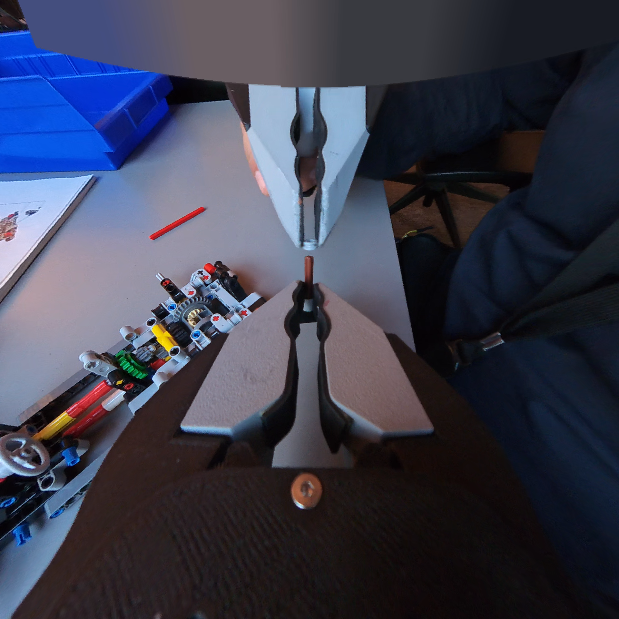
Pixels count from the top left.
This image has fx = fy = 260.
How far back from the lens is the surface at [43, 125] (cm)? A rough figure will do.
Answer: Around 30 centimetres.
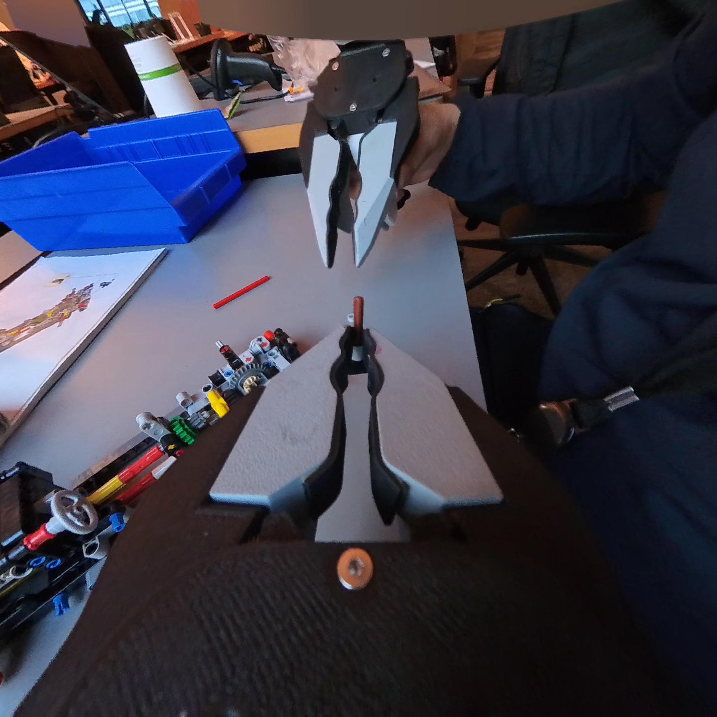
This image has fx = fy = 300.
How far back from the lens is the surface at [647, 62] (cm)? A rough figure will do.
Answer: Around 67 centimetres.
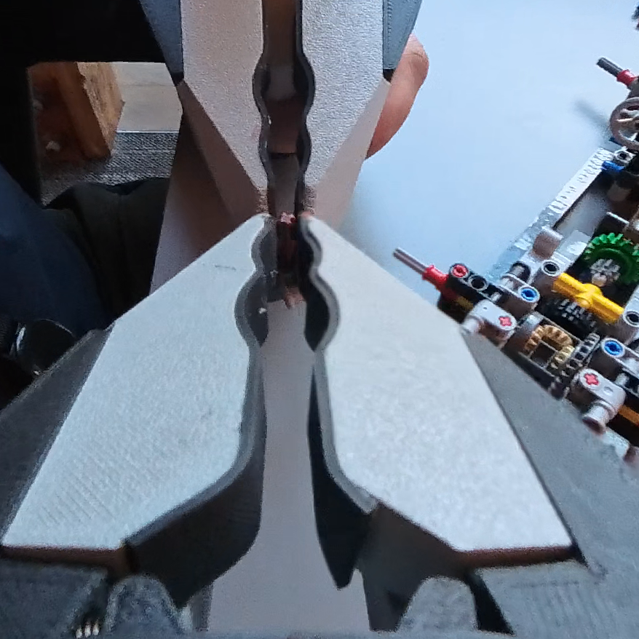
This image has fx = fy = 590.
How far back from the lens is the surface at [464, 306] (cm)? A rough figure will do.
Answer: Around 23 centimetres.
